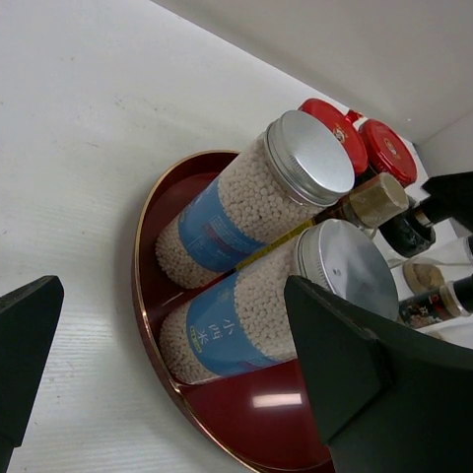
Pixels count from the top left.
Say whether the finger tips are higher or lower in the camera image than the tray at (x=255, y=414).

higher

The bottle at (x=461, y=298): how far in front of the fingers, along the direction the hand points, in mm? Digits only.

127

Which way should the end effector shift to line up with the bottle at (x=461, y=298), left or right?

right

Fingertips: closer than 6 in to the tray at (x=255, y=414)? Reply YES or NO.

NO

